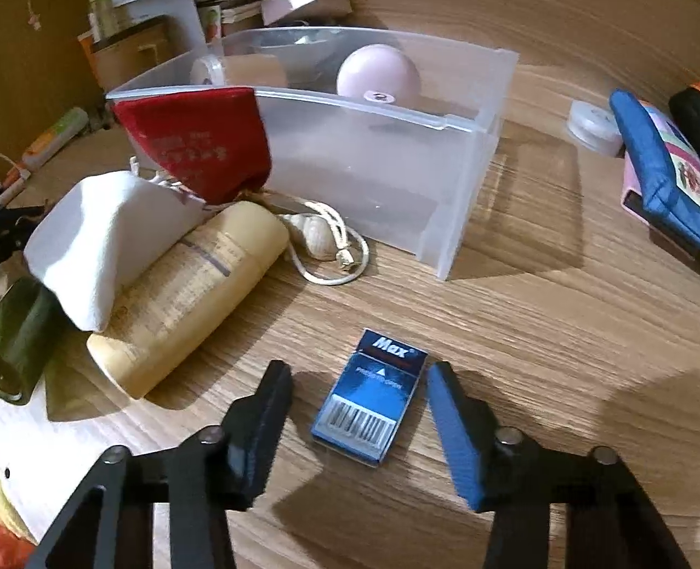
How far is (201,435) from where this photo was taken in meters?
0.07

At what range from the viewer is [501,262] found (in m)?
0.16

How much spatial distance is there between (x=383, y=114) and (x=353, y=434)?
11.1 centimetres

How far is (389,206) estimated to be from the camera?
14.6 cm

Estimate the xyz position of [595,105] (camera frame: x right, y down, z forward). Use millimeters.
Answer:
(257, -190, 250)

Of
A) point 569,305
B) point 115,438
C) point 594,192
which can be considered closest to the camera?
point 115,438

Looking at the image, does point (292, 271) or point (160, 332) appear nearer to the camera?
point (160, 332)

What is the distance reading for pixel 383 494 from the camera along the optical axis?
0.10 metres

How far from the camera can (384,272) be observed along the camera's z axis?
159mm

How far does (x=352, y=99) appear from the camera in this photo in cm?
11.2

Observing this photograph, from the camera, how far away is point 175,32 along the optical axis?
0.26 metres

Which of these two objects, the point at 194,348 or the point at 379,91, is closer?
the point at 194,348

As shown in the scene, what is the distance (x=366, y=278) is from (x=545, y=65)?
312 mm

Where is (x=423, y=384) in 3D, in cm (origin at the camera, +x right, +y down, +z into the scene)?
(2.8, 3.9, 12.4)

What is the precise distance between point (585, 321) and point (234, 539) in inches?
7.05

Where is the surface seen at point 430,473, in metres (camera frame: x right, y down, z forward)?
(0.028, 0.066, 0.103)

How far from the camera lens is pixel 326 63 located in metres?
0.26

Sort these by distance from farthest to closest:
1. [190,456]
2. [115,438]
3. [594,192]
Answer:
[594,192]
[115,438]
[190,456]

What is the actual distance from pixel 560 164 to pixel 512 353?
18.7cm

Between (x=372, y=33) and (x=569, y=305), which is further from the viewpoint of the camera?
(x=372, y=33)

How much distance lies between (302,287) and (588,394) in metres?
0.14

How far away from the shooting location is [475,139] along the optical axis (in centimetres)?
9.8

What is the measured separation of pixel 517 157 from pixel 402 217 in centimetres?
14.9
